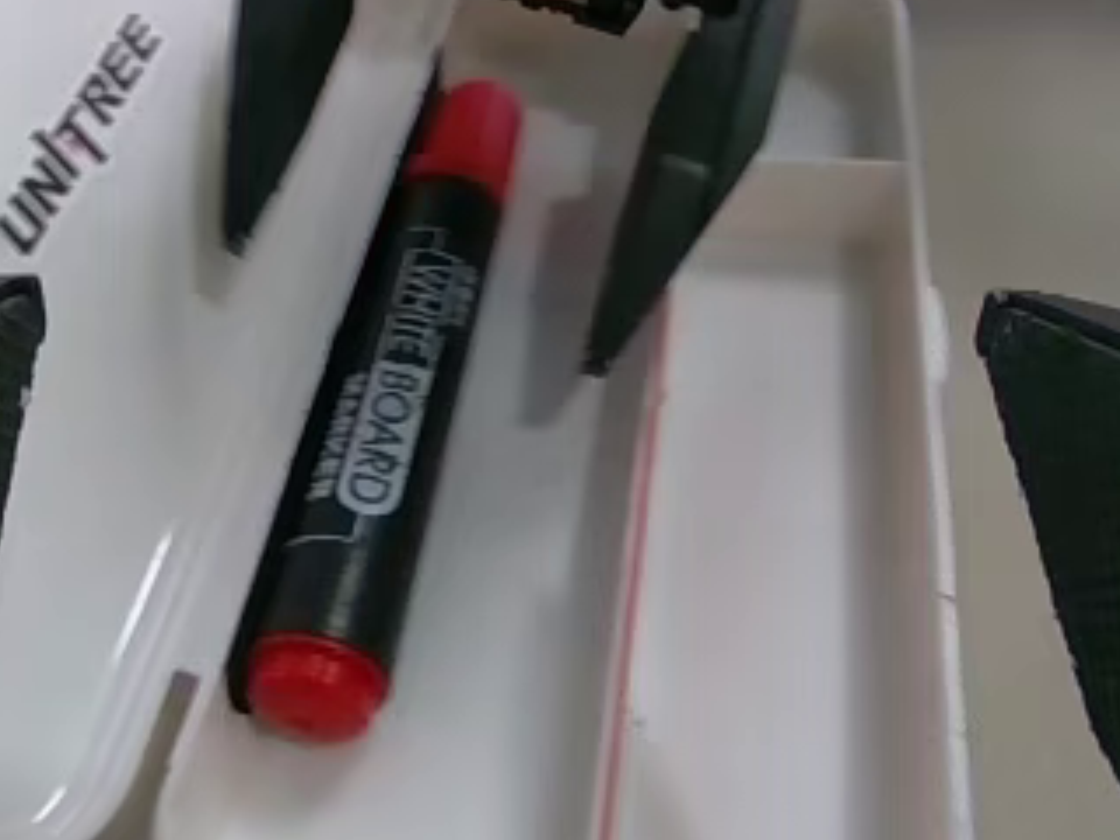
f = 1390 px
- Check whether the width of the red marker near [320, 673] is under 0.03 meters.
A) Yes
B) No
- A) Yes
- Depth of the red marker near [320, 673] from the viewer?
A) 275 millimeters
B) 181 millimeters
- B) 181 millimeters
